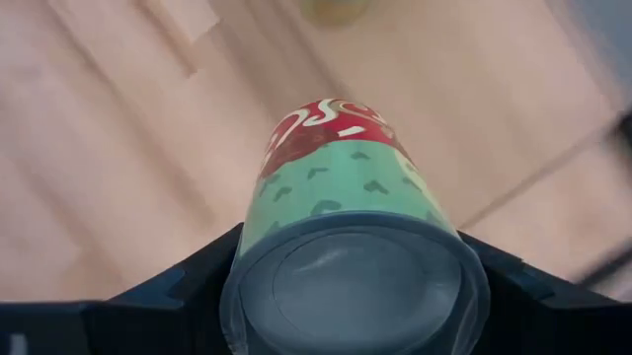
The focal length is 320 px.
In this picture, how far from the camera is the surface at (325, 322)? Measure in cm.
Roughly 8.4 centimeters
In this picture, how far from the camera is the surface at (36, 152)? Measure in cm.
Roughly 34.9 centimeters
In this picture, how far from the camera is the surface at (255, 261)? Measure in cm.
Roughly 6.8 centimeters
